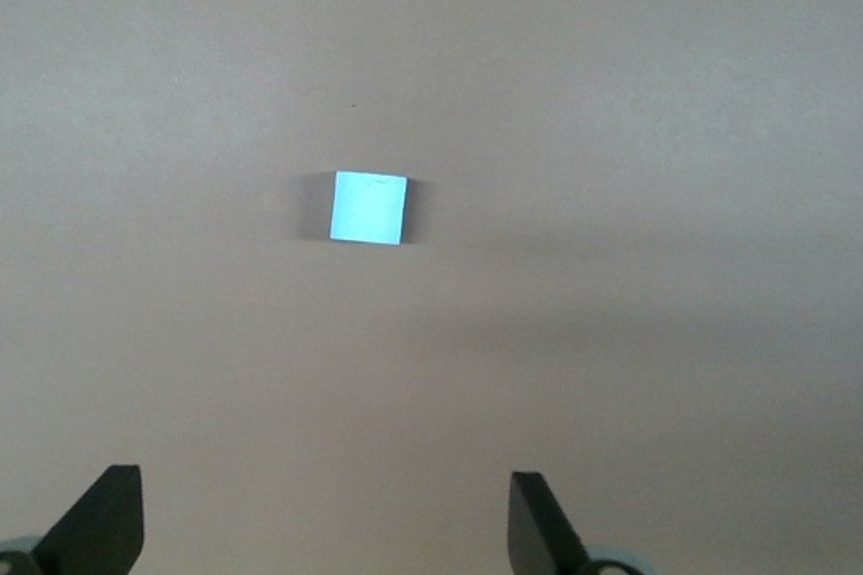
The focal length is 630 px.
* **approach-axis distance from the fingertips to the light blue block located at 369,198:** 39.0 cm.
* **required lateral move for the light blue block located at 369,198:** Right.
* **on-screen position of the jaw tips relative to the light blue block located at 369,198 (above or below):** Below.
